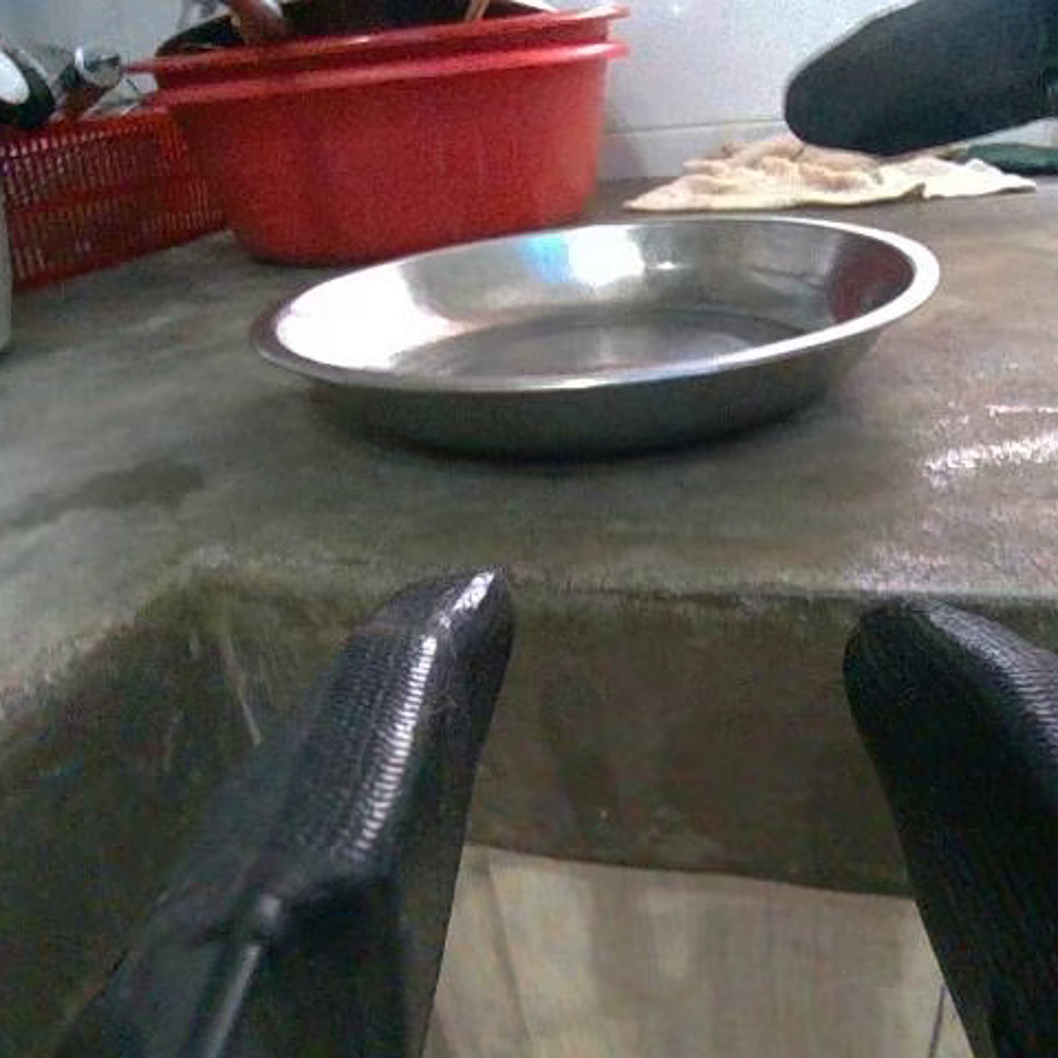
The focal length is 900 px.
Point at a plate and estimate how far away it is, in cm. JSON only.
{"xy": [602, 331], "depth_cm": 30.2}
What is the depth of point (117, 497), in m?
0.223
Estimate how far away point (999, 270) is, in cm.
34.7
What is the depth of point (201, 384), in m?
0.305
